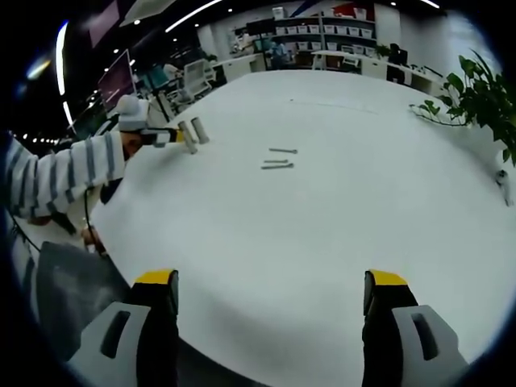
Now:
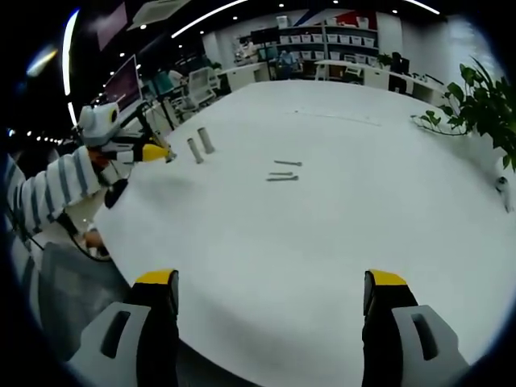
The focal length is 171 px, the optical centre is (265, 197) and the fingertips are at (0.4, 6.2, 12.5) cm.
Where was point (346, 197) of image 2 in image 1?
[343, 186]
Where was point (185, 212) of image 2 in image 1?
[180, 204]
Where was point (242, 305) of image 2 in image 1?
[241, 300]
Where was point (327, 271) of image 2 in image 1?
[324, 265]
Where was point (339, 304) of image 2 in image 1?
[338, 299]
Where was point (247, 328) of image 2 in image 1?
[246, 325]
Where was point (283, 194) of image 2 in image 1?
[278, 183]
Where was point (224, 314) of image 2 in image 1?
[224, 310]
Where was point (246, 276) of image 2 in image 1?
[243, 270]
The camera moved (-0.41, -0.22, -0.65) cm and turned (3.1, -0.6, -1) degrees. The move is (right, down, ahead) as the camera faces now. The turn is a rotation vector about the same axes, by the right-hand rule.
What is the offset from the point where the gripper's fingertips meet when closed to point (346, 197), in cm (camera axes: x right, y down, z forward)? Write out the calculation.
Match in image 1: (343, 186)
Lens distortion: small
With the camera's turn undone = (343, 186) rotated by (-3.1, 0.6, 1) degrees = (345, 197)
Disparity in x = 345 - 346 = -1 px, too small to triangulate
Estimated depth ≈ 23.5 cm
Right of the camera ≈ 12.0 cm
Down from the camera ≈ 0.0 cm
From the fingertips = (right, down, depth) - fingertips = (12.0, 0.0, 23.5) - (0.4, 6.2, 12.5) = (11.6, -6.2, 11.0) cm
Would closing now pinch that exact spot? no
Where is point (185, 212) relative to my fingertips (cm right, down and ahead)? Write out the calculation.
Match in image 1: (180, 204)
Lens distortion: small
With the camera's turn undone = (180, 204) rotated by (-3.1, 0.6, 1) degrees = (182, 212)
Disparity in x = 182 - 185 = -3 px, too small to triangulate
Estimated depth ≈ 27.2 cm
Right of the camera ≈ -13.7 cm
Down from the camera ≈ 2.6 cm
From the fingertips = (right, down, depth) - fingertips = (-13.7, 2.6, 27.2) - (0.4, 6.2, 12.5) = (-14.1, -3.6, 14.7) cm
Would closing now pinch that exact spot? no
